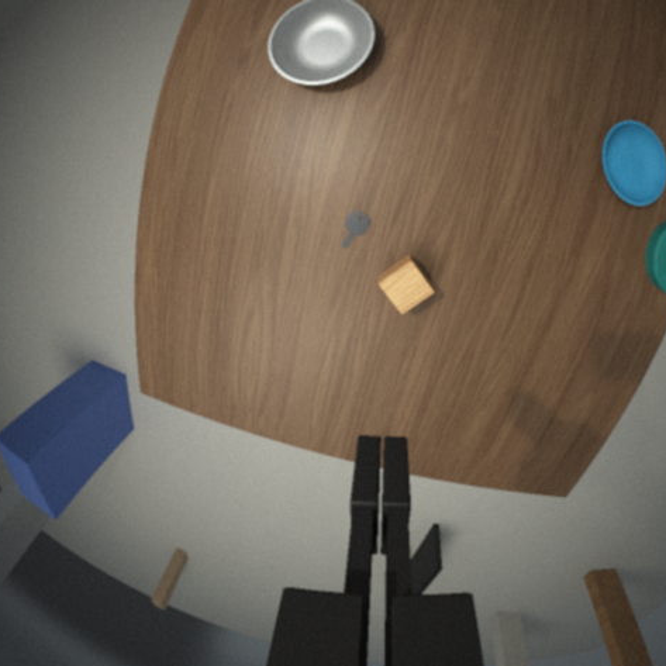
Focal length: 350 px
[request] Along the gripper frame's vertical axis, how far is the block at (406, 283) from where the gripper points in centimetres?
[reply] 0.6 cm up.
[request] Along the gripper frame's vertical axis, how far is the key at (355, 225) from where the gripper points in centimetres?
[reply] 5.7 cm up.
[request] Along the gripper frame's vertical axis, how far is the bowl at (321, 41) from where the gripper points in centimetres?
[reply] 25.5 cm up.
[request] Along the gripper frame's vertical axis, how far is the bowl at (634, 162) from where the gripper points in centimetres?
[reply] 15.1 cm up.
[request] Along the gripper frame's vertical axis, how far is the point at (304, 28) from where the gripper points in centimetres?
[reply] 27.2 cm up.
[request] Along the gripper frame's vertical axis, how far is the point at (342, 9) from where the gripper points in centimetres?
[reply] 28.7 cm up.
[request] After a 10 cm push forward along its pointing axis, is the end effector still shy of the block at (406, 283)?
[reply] Yes.
